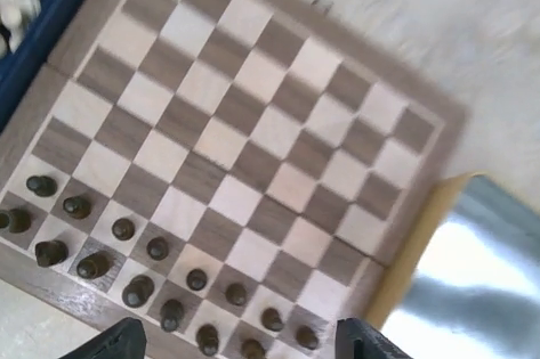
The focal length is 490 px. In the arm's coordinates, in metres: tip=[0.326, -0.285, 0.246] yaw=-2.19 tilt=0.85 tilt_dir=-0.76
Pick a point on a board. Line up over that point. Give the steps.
Board: pixel (233, 128)
Spot straight below the gripper: (213, 282)
Error right in the image ≈ 0.015 m
Error up in the image ≈ 0.112 m
Image right, in the arm's axes = (cos(yaw), sin(yaw)) = (cos(-2.19), sin(-2.19)) = (-0.580, -0.814)
Image up, in the arm's axes = (-sin(yaw), cos(yaw)) = (0.814, -0.580)
Move = error right × image right + error up × image up = 0.015 × (-0.580, -0.814) + 0.112 × (0.814, -0.580) = (0.082, -0.077) m
Goal = tip + move = (0.326, -0.285) + (0.082, -0.077) = (0.408, -0.362) m
Length of the move = √(0.082² + (-0.077)²) = 0.112 m
Lined up to begin with (within 0.02 m)? 0.112 ≥ 0.02, so no
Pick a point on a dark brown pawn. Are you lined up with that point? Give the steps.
Dark brown pawn: pixel (10, 219)
Spot straight below the gripper: (213, 282)
Error right in the image ≈ -0.130 m
Error up in the image ≈ 0.043 m
Image right, in the arm's axes = (cos(yaw), sin(yaw)) = (cos(-2.19), sin(-2.19)) = (-0.580, -0.814)
Image up, in the arm's axes = (-sin(yaw), cos(yaw)) = (0.814, -0.580)
Move = error right × image right + error up × image up = -0.130 × (-0.580, -0.814) + 0.043 × (0.814, -0.580) = (0.110, 0.081) m
Goal = tip + move = (0.326, -0.285) + (0.110, 0.081) = (0.436, -0.204) m
Length of the move = √(0.110² + 0.081²) = 0.137 m
Lined up (within 0.02 m)? 0.137 ≥ 0.02, so no
